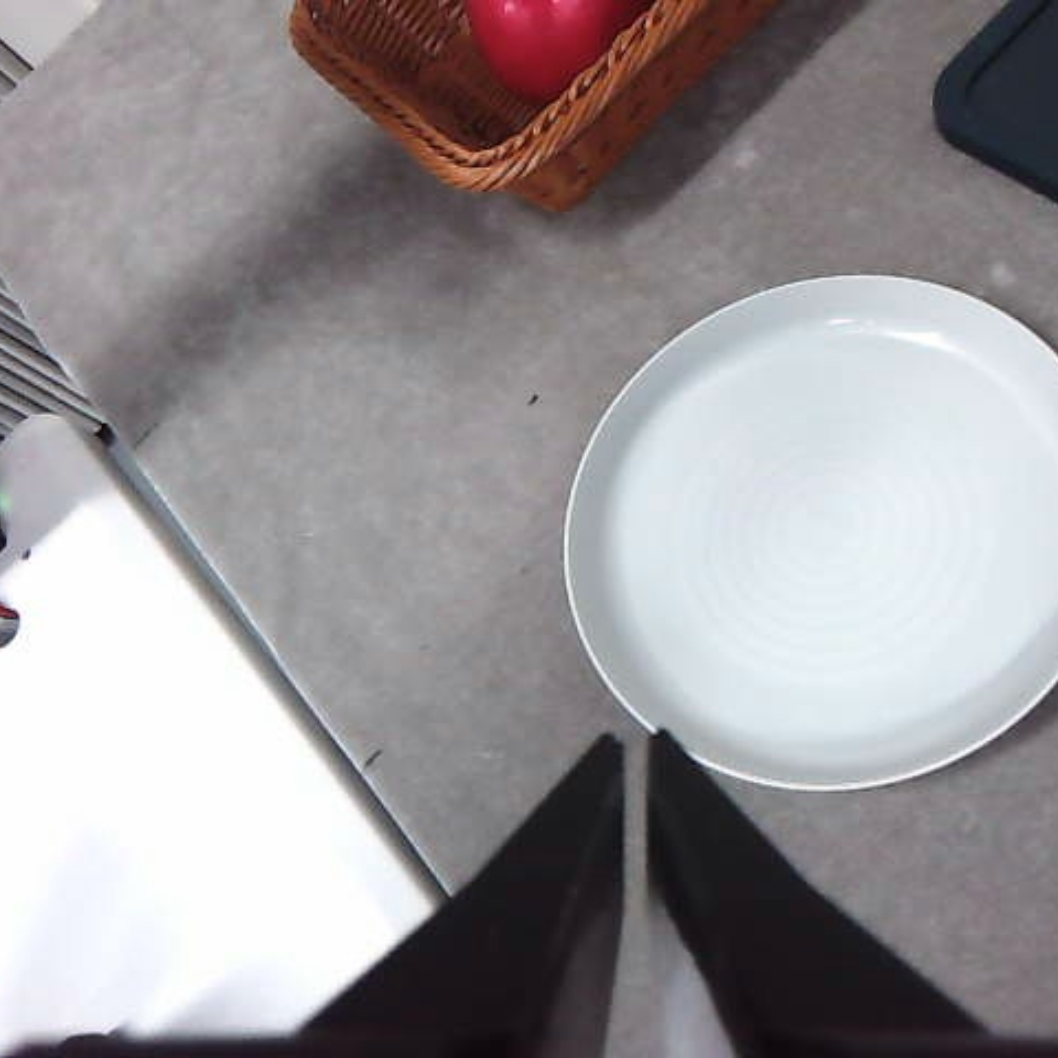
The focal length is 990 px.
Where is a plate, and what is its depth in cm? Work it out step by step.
Position in the image: (840, 527)
Edge pixels: (841, 278), (841, 787)
Size in the image = 787 - 278 = 509 px
Real size: about 18.2 cm
Distance = focal length * real size / size in the image = 990 * 18.2 / 509 = 35.4 cm
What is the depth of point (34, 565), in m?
0.49
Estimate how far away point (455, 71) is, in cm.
50.3
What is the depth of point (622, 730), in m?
0.35
